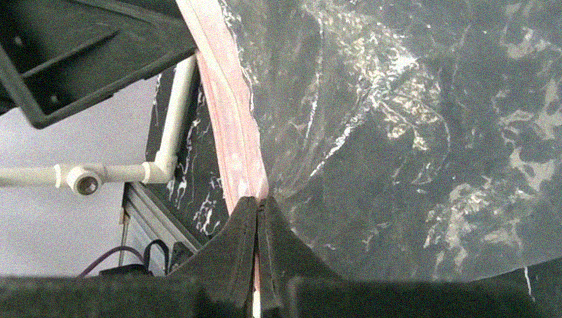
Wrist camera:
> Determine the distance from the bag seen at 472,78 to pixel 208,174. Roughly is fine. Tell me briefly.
Estimated: 380 millimeters.
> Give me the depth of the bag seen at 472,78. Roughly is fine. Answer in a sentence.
It's about 312 millimeters away.
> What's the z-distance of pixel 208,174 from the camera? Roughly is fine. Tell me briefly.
About 593 millimeters.
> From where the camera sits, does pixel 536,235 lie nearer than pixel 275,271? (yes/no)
no
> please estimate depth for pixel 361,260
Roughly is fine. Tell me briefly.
Roughly 387 millimeters.
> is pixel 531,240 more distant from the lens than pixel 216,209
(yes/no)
no
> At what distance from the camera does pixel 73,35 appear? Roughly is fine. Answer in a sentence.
It's roughly 187 millimeters from the lens.
